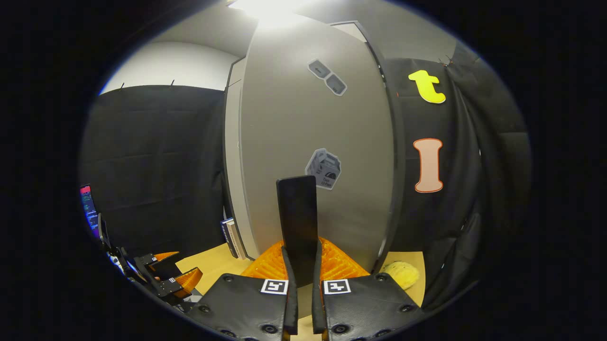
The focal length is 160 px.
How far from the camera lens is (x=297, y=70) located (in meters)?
0.149

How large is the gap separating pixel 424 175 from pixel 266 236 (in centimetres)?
66.9

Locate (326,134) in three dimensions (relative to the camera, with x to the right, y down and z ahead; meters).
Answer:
(0.026, -0.054, 0.174)

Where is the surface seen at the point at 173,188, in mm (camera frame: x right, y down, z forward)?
(-724, 92, 608)

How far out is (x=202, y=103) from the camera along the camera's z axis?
64.5cm

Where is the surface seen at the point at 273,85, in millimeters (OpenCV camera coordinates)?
(-34, -112, 141)

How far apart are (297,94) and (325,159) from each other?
0.093m

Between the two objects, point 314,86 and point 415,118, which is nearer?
point 314,86

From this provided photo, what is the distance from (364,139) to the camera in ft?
0.623

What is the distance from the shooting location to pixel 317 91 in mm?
162

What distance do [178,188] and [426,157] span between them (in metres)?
1.238

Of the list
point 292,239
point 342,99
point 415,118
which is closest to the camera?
point 292,239

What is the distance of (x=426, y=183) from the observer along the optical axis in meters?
0.510

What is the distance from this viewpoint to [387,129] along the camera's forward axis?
0.635 feet

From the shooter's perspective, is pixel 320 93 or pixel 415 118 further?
pixel 415 118

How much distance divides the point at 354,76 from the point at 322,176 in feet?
0.584

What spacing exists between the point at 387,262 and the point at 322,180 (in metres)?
0.680

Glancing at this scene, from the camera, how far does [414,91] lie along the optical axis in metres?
0.475

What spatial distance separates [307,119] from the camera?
162 millimetres

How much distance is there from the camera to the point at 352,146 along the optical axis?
0.614 ft

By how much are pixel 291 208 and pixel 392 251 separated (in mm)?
867

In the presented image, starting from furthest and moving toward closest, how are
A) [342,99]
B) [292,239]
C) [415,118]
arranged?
1. [415,118]
2. [342,99]
3. [292,239]

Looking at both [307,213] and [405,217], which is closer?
[307,213]
